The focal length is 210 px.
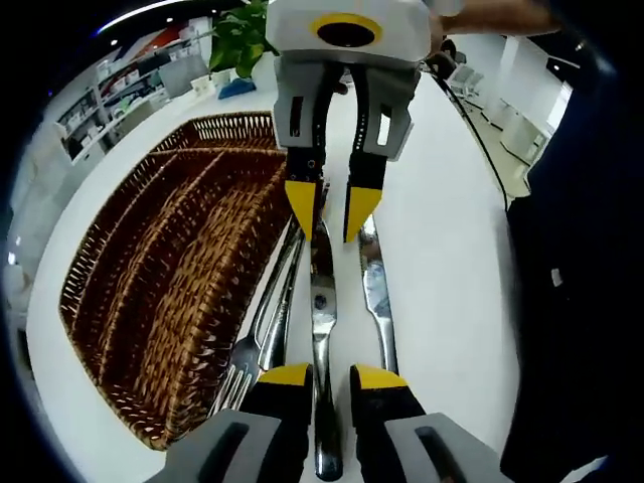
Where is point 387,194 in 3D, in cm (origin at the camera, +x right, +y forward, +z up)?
(5.8, 21.8, 7.3)

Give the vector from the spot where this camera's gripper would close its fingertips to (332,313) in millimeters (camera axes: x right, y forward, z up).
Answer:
(1, 29, 12)

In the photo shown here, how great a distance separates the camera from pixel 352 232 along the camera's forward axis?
14.7cm

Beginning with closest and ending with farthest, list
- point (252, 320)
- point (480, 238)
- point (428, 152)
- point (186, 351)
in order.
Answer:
point (186, 351)
point (252, 320)
point (480, 238)
point (428, 152)

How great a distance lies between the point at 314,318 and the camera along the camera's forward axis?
0.496 ft

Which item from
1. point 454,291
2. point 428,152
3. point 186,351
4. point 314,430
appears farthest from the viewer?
point 428,152

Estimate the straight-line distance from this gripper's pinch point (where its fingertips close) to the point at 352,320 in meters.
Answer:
0.033

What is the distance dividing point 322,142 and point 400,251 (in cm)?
11.4

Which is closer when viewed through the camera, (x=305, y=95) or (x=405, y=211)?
(x=305, y=95)

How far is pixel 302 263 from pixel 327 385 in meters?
0.097

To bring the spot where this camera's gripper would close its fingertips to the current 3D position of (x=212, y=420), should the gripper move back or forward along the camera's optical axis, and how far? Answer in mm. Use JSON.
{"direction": "back", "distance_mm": 79}

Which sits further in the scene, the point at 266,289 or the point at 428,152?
the point at 428,152

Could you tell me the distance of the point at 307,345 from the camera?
0.141 m

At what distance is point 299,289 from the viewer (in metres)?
0.162

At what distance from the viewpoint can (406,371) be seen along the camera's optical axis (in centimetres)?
13.4

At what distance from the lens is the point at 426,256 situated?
18.2cm

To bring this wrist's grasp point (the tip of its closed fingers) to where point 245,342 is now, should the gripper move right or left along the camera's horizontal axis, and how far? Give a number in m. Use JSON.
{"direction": "left", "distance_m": 0.063}

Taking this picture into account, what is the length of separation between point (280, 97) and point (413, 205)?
0.557ft

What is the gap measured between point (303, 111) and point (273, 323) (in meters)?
0.144

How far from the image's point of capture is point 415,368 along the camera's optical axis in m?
0.135

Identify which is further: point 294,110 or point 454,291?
point 454,291

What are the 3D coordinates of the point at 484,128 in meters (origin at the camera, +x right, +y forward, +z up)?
(2.207, 2.071, 1.970)

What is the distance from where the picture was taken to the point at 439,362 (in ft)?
0.448

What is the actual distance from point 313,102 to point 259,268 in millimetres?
124

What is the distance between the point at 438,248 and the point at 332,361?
141 mm

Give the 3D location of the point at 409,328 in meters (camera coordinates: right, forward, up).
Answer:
(0.057, 0.150, -0.051)

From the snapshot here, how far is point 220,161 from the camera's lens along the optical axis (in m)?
0.176
